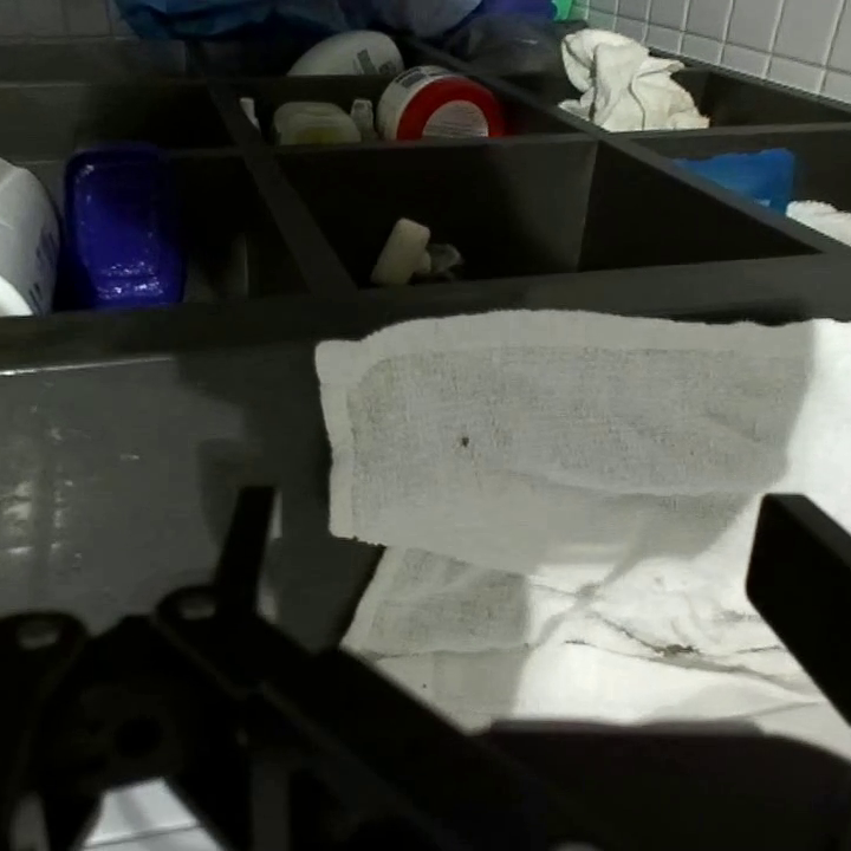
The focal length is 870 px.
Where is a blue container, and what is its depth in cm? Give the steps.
Pixel: (124, 255)
Opposite edges: (64, 226), (179, 226)
Size in pixels = 179 - 64 = 115 px
Real size ≈ 7.1 cm
Distance = focal length * real size / size in pixels = 870 * 7.1 / 115 = 53.7 cm
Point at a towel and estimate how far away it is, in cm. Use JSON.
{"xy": [565, 445], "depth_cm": 35.4}
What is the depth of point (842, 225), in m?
0.662
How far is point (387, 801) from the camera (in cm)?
7.7
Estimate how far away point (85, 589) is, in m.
0.342
